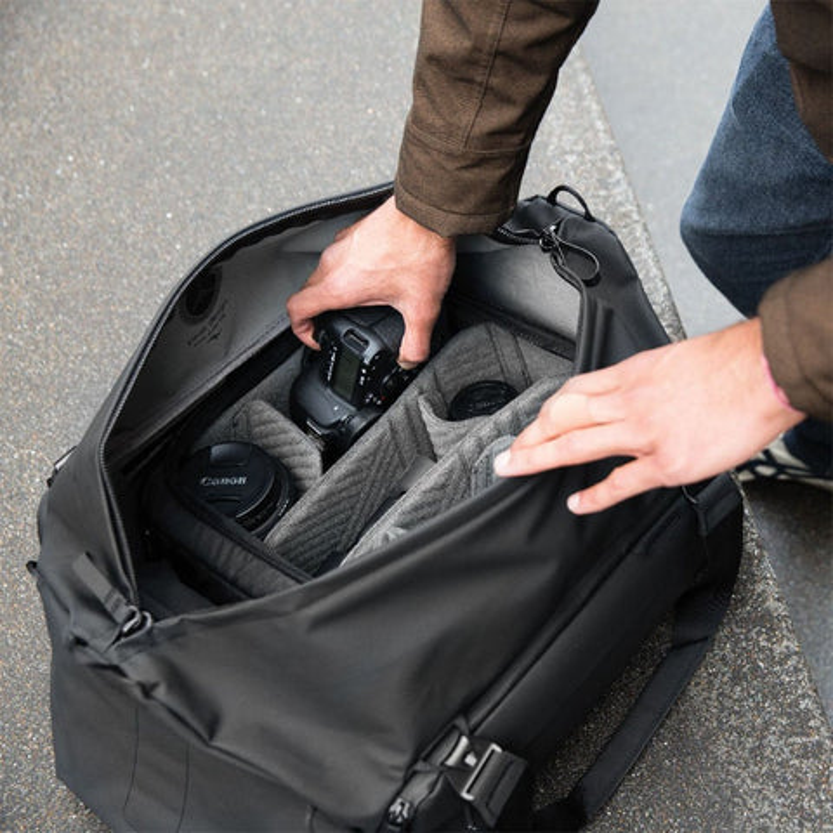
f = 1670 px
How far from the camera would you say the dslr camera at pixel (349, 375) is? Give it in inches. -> Looks like 47.8 in.
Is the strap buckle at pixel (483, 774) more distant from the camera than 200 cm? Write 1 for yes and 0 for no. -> 0
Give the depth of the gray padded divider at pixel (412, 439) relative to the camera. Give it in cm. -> It's 123.8 cm away.
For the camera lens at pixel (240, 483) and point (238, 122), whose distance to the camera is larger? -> That's point (238, 122).
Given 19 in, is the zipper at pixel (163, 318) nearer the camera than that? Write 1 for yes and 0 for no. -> 0
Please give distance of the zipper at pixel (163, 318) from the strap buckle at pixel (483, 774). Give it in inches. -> That's roughly 14.5 in.
